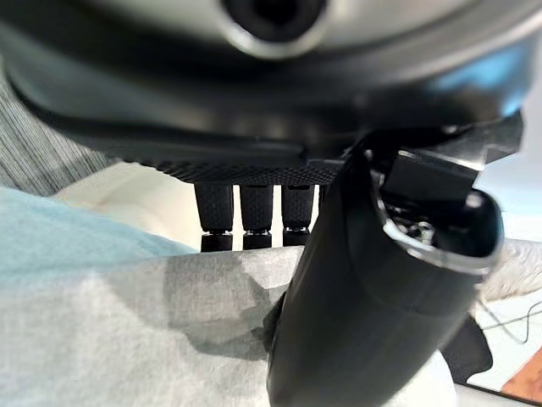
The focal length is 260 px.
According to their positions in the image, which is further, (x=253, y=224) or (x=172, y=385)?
(x=253, y=224)

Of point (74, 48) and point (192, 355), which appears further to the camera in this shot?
point (192, 355)

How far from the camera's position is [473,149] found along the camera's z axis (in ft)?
0.206

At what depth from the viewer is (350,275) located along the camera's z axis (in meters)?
0.067

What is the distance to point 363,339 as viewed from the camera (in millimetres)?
72

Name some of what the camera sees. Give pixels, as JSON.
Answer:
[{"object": "fabric", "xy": [127, 321]}]

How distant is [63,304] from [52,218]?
0.129 feet

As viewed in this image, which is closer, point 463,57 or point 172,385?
point 463,57

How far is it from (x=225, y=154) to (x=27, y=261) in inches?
4.04

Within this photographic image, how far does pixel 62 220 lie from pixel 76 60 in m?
0.096

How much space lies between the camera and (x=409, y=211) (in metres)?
0.069

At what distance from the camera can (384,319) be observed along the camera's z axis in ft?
0.219

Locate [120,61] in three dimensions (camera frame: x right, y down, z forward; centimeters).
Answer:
(-3.2, -3.0, 5.0)

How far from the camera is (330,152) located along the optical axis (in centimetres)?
6.9

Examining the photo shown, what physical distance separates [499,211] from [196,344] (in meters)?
0.115

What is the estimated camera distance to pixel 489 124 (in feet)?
0.215

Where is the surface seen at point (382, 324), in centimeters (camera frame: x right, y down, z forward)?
(2.6, 2.9, 6.8)

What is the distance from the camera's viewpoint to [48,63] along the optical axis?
0.166 feet
